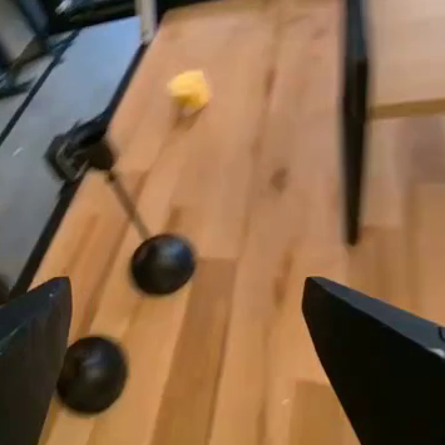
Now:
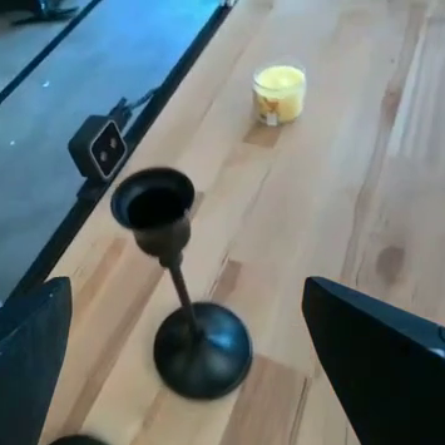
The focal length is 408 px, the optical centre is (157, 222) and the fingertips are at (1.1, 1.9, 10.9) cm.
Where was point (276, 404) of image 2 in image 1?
[216, 285]
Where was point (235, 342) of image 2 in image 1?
[182, 253]
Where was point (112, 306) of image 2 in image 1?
[96, 259]
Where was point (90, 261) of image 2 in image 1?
[74, 237]
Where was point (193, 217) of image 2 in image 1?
[143, 187]
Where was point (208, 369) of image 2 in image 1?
[168, 273]
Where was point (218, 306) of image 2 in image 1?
[169, 235]
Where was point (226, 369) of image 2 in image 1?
[179, 270]
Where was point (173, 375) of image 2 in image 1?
[146, 283]
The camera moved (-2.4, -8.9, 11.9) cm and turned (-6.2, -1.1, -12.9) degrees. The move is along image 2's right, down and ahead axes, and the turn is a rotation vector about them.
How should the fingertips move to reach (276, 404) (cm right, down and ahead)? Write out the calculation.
Same point in image 1: (216, 285)
Lens distortion: small
Corrected for the turn = (216, 285) rotated by (6.2, 1.1, 12.9) degrees = (213, 253)
Shift in y = 253 − 404 = -151 px
Pixels from centre = 253 − 222 = 31 px
Depth = (focal length × move down − pixels from centre × move ahead) ÷ shift = (408 × (-8.9) − 31 × 11.9) ÷ (-151) = (-3631.2 − 368.9) ÷ (-151) = -4000.1 ÷ (-151) = 26.5 cm
Right of the camera = (x − centre x) × depth ÷ focal length = (276 − 157) × 26.5 ÷ 408 = 7.7 cm
Down from the camera = (y − centre y) × depth ÷ focal length = (404 − 222) × 26.5 ÷ 408 = 11.8 cm
From the fingertips = (right, down, depth) − fingertips = (7.7, 11.8, 26.5) − (1.1, 1.9, 10.9) = (6.6, 9.9, 15.6) cm
Between the fingers? no
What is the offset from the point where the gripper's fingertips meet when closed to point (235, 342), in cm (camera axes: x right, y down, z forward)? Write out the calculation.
Same point in image 1: (182, 253)
Lens distortion: small
Corrected for the turn = (182, 253) rotated by (6.2, 1.1, 12.9) degrees = (187, 215)
Shift in y = 215 − 342 = -127 px
Pixels from centre = 215 − 222 = -7 px
Depth = (focal length × move down − pixels from centre × move ahead) ÷ shift = (408 × (-8.9) − (-7) × 11.9) ÷ (-127) = (-3631.2 − (-83.3)) ÷ (-127) = -3547.9 ÷ (-127) = 27.9 cm
Right of the camera = (x − centre x) × depth ÷ focal length = (235 − 157) × 27.9 ÷ 408 = 5.3 cm
Down from the camera = (y − centre y) × depth ÷ focal length = (342 − 222) × 27.9 ÷ 408 = 8.2 cm
From the fingertips = (right, down, depth) − fingertips = (5.3, 8.2, 27.9) − (1.1, 1.9, 10.9) = (4.2, 6.3, 17.0) cm
Between the fingers? no
